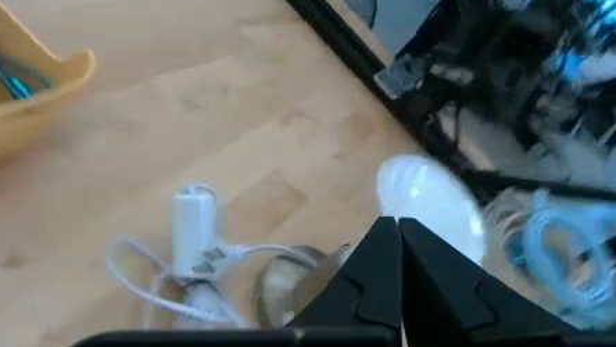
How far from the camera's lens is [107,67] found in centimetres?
43.2

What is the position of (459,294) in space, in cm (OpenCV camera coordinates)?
(2.3, 1.8, 6.7)

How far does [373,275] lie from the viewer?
0.074 m

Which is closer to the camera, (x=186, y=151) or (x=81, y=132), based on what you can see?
(x=81, y=132)

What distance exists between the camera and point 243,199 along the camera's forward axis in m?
0.439

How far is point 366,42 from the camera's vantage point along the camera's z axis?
2.672ft

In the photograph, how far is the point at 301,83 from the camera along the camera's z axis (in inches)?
24.29

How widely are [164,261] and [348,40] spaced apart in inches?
20.86

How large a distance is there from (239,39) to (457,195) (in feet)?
1.253

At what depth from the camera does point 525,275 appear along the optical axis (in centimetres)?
54.2

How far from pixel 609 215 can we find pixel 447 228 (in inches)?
18.99

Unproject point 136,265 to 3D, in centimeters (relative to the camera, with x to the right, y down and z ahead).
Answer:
(-12.4, 6.7, 34.4)

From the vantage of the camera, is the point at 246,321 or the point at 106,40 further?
the point at 106,40

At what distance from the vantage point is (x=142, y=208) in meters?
0.371

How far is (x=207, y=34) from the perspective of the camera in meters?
0.552

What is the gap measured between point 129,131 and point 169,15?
191 millimetres

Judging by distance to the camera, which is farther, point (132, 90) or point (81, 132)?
point (132, 90)

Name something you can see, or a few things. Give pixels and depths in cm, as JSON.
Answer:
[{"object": "charger", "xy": [194, 218], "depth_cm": 33.1}]
